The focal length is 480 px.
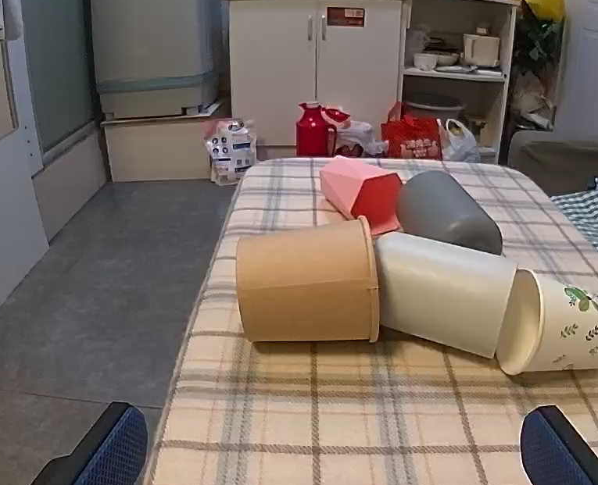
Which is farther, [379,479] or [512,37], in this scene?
[512,37]

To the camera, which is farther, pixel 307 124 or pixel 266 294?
pixel 307 124

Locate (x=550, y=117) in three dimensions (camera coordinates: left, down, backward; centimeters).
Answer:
(-121.1, -63.0, -206.4)

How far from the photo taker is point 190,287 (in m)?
1.288

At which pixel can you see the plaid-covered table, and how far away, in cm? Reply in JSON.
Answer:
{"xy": [351, 483], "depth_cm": 23.2}

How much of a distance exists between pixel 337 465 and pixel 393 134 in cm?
171.8

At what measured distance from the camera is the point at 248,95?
6.317 ft

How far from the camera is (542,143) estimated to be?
1.026 metres

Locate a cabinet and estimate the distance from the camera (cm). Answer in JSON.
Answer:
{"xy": [316, 53], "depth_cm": 182.5}

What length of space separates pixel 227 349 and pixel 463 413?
165 mm

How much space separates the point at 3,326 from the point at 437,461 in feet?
4.145

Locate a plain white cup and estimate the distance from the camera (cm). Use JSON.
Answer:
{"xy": [441, 291], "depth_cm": 29.8}

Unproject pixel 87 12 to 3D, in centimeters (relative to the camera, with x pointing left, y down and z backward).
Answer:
(88.8, -96.4, -170.9)

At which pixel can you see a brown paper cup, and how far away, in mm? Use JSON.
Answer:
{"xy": [308, 281], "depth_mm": 292}

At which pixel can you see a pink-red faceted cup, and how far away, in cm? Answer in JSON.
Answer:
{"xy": [363, 195], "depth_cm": 44.9}

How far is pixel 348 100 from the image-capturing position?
1903 millimetres

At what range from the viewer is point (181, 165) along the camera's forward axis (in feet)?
6.470

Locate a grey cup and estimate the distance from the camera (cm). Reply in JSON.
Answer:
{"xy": [449, 211], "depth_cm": 38.1}

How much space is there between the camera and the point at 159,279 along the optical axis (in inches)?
52.18

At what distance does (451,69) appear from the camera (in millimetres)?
1887

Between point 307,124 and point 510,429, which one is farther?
point 307,124

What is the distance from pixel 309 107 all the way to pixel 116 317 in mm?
959

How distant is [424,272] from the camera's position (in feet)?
1.001
